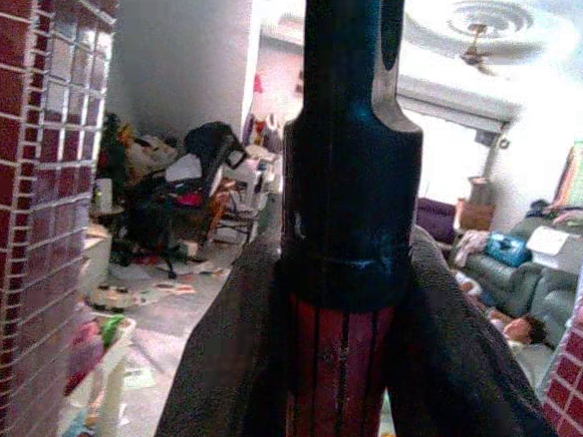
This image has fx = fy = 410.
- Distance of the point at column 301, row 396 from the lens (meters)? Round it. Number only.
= 0.08
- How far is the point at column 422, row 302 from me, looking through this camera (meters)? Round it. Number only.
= 0.06
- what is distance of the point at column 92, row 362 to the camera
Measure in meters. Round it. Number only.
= 0.91
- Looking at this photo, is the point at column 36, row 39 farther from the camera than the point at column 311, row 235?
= yes
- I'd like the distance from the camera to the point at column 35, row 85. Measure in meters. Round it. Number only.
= 0.43
